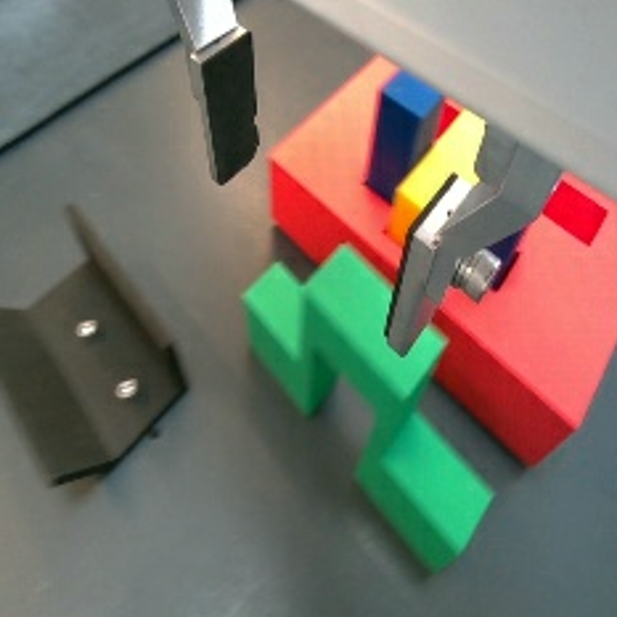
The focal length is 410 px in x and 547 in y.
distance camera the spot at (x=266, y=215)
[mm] 347 mm
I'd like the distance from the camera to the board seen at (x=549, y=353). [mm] 237 mm
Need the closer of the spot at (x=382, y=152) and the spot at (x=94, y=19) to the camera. The spot at (x=382, y=152)
